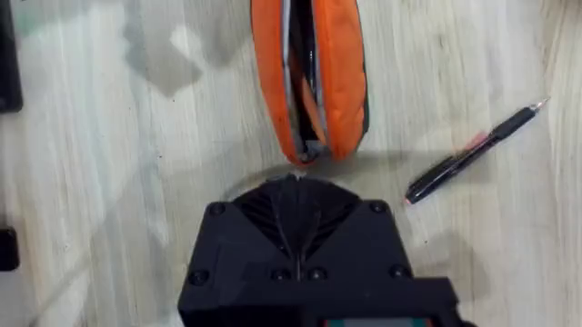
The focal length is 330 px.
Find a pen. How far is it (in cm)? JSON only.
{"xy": [457, 162], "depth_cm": 29.1}
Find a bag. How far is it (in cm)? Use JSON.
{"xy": [306, 30], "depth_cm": 23.2}
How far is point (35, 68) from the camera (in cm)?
35.8
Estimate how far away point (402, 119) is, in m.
0.305
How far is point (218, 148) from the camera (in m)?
0.332
